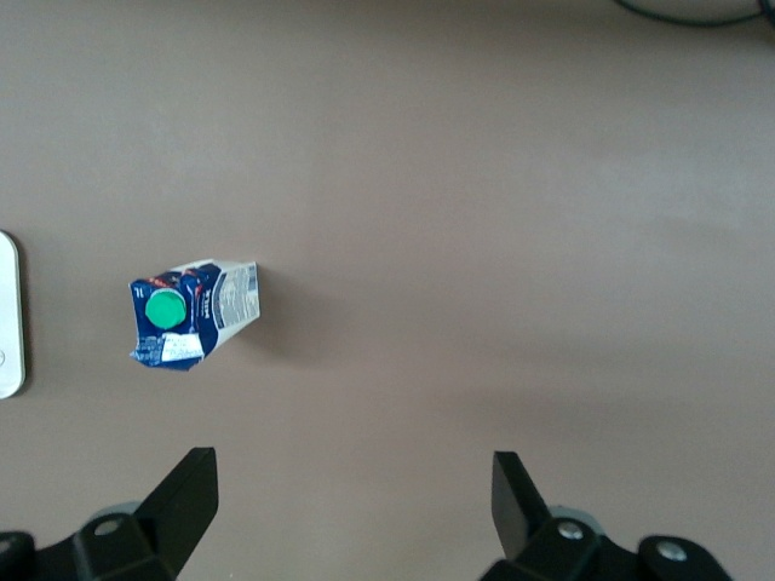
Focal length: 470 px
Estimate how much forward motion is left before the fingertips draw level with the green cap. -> 24 centimetres
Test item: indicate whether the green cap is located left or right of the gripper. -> Left
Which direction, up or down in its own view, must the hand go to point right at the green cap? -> Up
